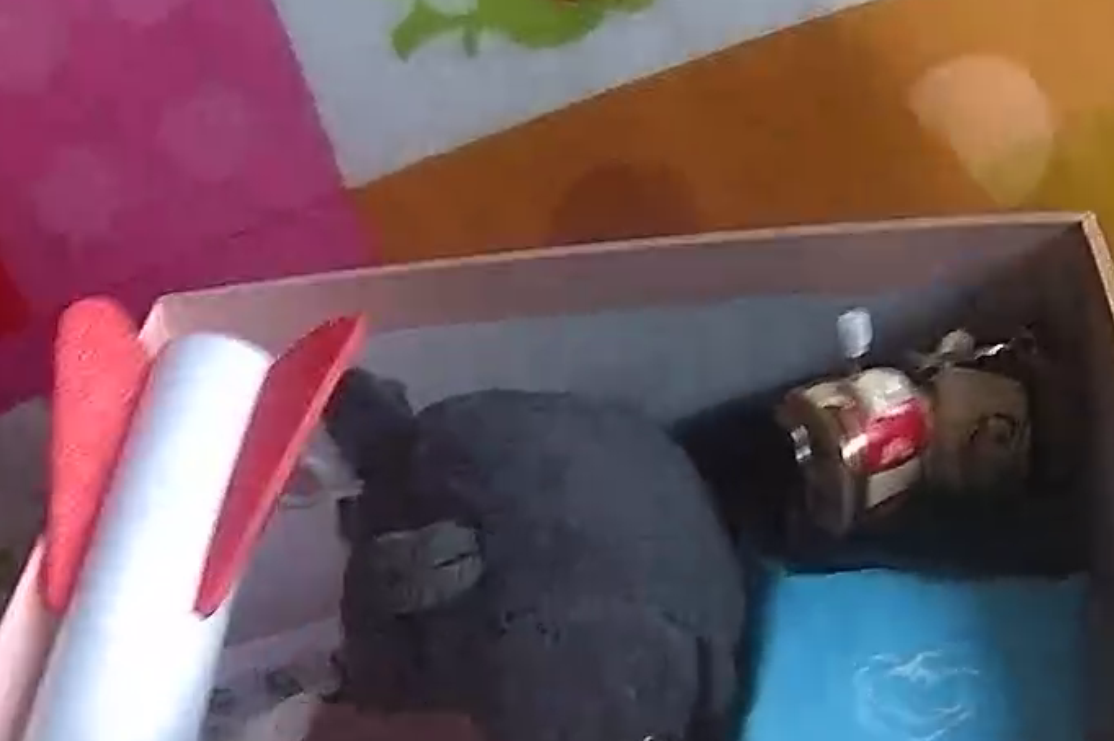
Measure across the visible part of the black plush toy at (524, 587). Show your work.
True size ≈ 6.5 cm
Edge pixels: (347, 569), (743, 610)
Size in the image = √((743 − 347)² + (610 − 569)²) = 398 px
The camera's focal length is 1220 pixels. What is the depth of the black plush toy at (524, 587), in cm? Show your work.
Distance = focal length × true size ÷ size in the image = 1220 × 6.5 ÷ 398 = 19.9 cm
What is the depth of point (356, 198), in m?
0.291
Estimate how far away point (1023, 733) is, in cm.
16.6
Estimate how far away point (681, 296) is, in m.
0.232
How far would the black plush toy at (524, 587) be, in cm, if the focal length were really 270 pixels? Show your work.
Distance = focal length × true size ÷ size in the image = 270 × 6.5 ÷ 398 = 4.4 cm
